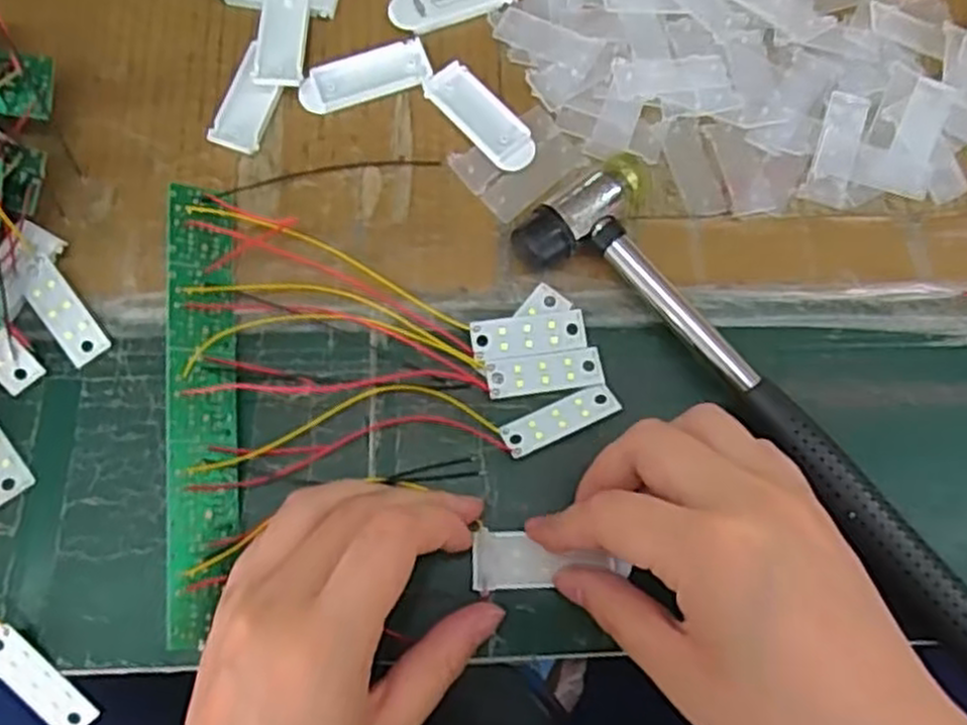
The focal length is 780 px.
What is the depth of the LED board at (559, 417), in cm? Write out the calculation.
Opposite edges: (505, 446), (615, 395)
Real span ≈ 4.7 cm
Apparent span = sqrt((615 - 505)^2 + (446 - 395)^2) = 121 px
Depth = focal length * real span / apparent span = 780 * 4.7 / 121 = 30.3 cm
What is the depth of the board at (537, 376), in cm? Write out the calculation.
Opposite edges: (486, 380), (602, 365)
Real span ≈ 4.6 cm
Apparent span = sqrt((602 - 486)^2 + (380 - 365)^2) = 117 px
Depth = focal length * real span / apparent span = 780 * 4.6 / 117 = 30.7 cm
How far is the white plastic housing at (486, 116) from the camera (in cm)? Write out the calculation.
Opposite edges: (436, 72), (529, 164)
Real span ≈ 5.7 cm
Apparent span = sqrt((529 - 436)^2 + (164 - 72)^2) = 131 px
Depth = focal length * real span / apparent span = 780 * 5.7 / 131 = 33.9 cm
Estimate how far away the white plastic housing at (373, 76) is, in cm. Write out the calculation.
Opposite edges: (297, 97), (428, 58)
Real span ≈ 6.0 cm
Apparent span = sqrt((428 - 297)^2 + (97 - 58)^2) = 137 px
Depth = focal length * real span / apparent span = 780 * 6.0 / 137 = 34.2 cm
